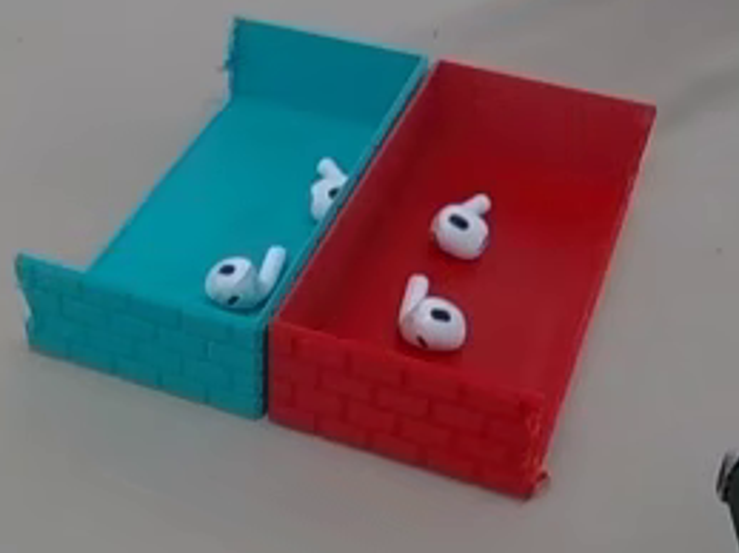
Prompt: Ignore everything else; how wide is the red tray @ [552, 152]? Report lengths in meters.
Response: Approximately 0.08 m.

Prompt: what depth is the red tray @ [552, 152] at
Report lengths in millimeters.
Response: Approximately 371 mm.

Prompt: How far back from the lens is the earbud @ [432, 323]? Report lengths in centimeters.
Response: Approximately 30 cm.

